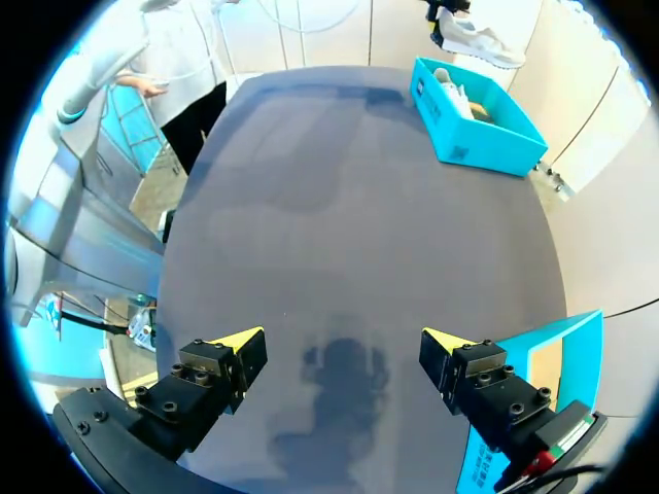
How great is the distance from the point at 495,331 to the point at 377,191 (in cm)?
36.3

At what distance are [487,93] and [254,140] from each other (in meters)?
0.810

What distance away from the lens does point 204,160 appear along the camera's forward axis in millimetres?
467

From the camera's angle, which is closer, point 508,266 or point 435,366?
point 435,366

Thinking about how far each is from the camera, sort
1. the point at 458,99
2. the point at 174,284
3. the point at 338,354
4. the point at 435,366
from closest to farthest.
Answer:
the point at 435,366, the point at 338,354, the point at 174,284, the point at 458,99

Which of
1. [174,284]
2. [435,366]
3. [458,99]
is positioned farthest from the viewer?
[458,99]

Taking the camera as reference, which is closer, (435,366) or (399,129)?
(435,366)

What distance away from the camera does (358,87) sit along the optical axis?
0.564 meters

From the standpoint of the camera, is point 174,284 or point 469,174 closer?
point 174,284

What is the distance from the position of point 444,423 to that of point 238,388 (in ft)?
1.253

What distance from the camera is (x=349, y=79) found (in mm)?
588

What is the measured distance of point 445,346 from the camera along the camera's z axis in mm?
83

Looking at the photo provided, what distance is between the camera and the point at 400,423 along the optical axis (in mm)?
272

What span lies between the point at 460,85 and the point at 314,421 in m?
1.005

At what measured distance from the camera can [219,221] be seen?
39.9cm

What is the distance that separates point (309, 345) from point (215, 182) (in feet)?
1.379

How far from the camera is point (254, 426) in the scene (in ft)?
0.878

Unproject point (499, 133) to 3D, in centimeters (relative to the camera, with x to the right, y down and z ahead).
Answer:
(33.5, -25.8, 32.2)

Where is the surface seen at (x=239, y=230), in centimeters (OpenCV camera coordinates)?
(-20.5, -4.6, 39.2)

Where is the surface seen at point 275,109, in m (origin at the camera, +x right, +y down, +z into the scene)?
(-0.206, -0.434, 0.528)

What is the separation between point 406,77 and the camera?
606mm

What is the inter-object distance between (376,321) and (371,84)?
28.60 inches

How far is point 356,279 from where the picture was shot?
358 millimetres
